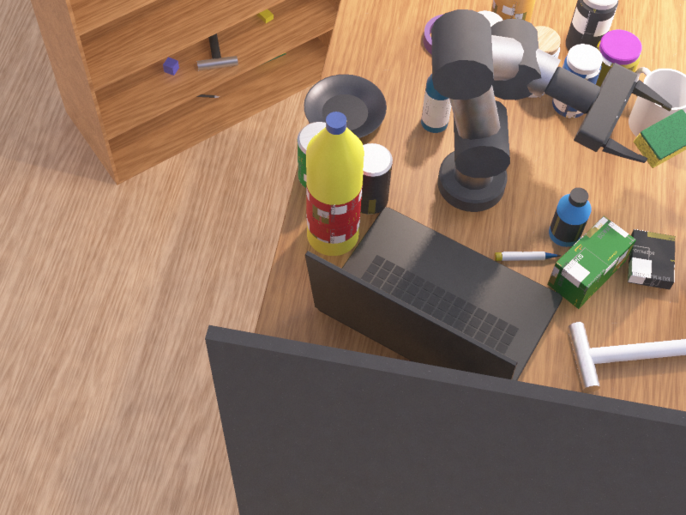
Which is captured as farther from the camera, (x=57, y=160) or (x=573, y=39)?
(x=57, y=160)

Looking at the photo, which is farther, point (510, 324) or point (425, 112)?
point (425, 112)

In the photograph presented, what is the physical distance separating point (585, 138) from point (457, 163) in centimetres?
20.7

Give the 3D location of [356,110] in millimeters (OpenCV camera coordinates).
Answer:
(24, -268, 1939)

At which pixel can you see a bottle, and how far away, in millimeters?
[333, 187], 1611 millimeters

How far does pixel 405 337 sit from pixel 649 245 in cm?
47.6

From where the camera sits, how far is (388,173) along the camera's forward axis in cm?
174.1

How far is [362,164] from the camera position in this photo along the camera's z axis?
1607mm

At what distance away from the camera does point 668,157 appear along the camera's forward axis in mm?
1716

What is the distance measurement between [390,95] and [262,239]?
1.021 meters

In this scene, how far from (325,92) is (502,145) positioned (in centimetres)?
40.1

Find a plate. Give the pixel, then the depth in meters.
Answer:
(347, 100), 1.950 meters

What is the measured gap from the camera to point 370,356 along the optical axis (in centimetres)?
135.0

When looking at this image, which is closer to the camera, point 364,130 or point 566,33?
point 364,130

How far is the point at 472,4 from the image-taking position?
2.084 m

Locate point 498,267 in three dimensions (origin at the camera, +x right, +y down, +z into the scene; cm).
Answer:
(25.8, 1.6, 176.8)

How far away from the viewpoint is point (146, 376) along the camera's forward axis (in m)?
2.690

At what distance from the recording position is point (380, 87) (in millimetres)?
1972

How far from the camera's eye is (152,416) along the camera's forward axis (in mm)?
2636
